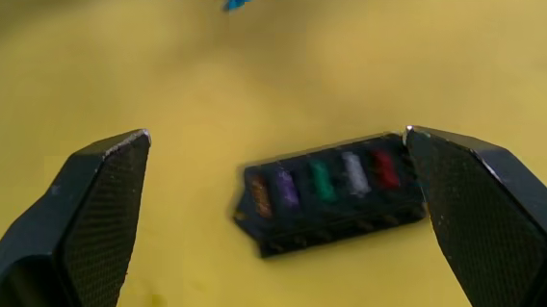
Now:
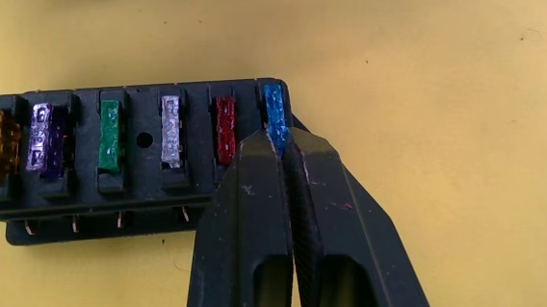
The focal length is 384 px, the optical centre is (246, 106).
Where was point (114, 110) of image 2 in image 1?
[323, 168]
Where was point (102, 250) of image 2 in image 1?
[318, 257]
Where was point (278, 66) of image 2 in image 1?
[384, 120]
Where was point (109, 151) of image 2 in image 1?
[327, 191]
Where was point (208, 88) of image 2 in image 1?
[364, 143]
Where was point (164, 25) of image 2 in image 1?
[304, 109]
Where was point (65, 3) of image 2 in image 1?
[239, 109]
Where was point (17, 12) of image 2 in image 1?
[212, 121]
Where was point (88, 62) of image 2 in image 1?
[267, 143]
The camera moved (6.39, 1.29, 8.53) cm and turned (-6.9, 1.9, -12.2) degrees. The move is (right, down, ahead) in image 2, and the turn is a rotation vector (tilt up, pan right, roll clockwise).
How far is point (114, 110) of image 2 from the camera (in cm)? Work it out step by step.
In image 1: (323, 168)
Lens distortion: small
Without the rotation = (323, 168) rotated by (6.9, -1.9, 12.2) degrees = (299, 135)
Disparity in x = 299 − 114 = 185 px
Pixels from centre = 299 − 246 = 53 px
Depth = (focal length × move right − pixels from centre × move ahead) / disparity = (384 × 6.39 − 53 × 8.53) / 185 = (2453.76 − 452.09) / 185 = 2001.67 / 185 = 10.8 cm
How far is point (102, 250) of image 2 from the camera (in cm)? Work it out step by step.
In image 1: (318, 257)
Lens distortion: small
Without the rotation = (318, 257) rotated by (6.9, -1.9, 12.2) degrees = (275, 215)
Disparity in x = 275 − 102 = 173 px
Pixels from centre = 275 − 246 = 29 px
Depth = (focal length × move right − pixels from centre × move ahead) / disparity = (384 × 6.39 − 29 × 8.53) / 173 = (2453.76 − 247.37) / 173 = 2206.39 / 173 = 12.8 cm
